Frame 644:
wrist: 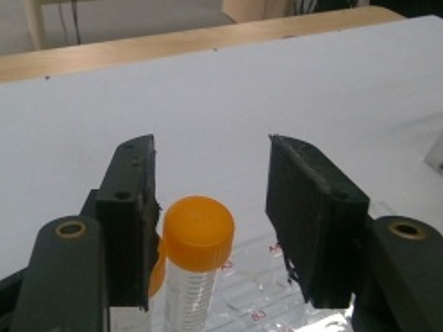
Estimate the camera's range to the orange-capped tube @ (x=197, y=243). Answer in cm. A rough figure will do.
approx. 11 centimetres
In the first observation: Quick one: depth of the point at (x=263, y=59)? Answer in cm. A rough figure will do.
approx. 47 centimetres
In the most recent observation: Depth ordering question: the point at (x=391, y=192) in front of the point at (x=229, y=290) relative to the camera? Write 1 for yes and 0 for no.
0
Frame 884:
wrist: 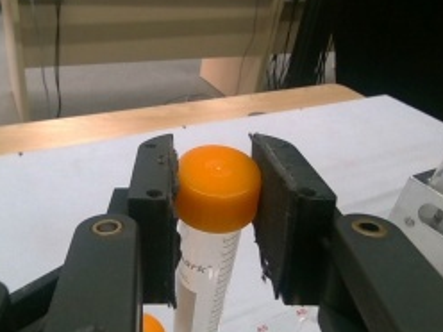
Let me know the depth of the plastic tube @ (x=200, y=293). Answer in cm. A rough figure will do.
approx. 11 centimetres
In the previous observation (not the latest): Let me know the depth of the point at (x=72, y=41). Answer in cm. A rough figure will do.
approx. 151 centimetres
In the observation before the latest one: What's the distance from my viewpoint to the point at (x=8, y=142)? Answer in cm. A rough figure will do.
approx. 30 centimetres
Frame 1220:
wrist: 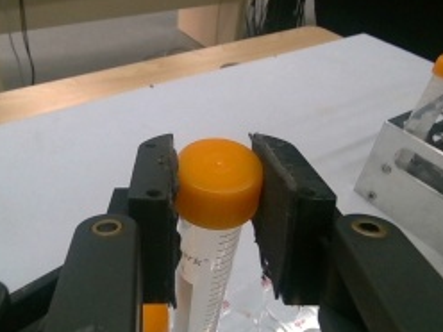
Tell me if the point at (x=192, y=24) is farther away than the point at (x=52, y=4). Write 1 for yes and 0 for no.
1
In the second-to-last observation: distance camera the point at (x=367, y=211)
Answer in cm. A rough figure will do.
approx. 41 centimetres
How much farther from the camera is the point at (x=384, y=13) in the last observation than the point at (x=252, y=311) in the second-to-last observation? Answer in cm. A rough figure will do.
101 centimetres
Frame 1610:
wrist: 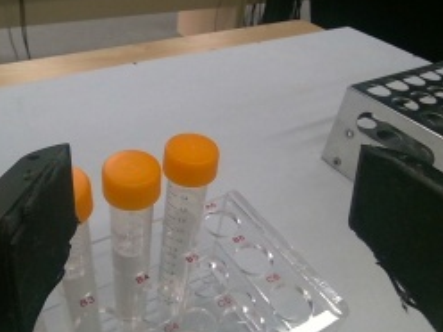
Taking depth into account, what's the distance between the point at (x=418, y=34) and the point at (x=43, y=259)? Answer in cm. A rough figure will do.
approx. 135 centimetres
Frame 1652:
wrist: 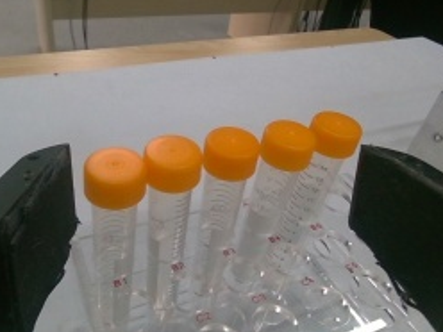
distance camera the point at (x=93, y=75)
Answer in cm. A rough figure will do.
approx. 42 centimetres
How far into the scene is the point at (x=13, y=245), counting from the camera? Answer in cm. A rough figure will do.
approx. 6 centimetres
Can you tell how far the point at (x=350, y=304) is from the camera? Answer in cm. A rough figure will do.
approx. 25 centimetres
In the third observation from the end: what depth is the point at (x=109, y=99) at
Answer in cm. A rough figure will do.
approx. 43 centimetres
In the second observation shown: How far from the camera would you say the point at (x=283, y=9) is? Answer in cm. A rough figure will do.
approx. 182 centimetres
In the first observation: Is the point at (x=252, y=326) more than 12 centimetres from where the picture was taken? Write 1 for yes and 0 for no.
1
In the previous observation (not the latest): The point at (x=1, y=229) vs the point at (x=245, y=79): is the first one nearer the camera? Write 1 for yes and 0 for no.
1
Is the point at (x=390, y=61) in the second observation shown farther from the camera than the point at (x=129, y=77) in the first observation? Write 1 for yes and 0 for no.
1
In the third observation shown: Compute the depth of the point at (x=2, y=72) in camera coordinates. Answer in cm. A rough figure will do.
approx. 150 centimetres
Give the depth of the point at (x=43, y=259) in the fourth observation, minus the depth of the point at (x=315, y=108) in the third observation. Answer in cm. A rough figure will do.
-39 centimetres
